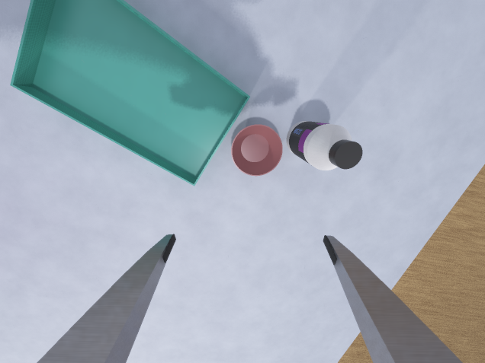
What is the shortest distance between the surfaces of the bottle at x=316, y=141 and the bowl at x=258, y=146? around 14 millimeters
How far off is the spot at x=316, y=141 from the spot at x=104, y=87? around 299 millimeters
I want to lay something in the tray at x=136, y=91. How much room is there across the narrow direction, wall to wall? around 156 millimeters
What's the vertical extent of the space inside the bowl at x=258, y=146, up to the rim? around 24 millimeters
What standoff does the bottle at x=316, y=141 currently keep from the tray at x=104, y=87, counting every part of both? around 84 millimeters
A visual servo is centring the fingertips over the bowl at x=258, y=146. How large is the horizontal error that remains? around 35 millimeters
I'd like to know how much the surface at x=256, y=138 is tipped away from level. around 1°
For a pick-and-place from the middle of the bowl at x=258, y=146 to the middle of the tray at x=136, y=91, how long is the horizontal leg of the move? around 184 millimeters
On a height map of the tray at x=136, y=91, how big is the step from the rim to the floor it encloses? around 24 millimeters
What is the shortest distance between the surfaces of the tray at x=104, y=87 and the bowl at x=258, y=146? around 12 millimeters
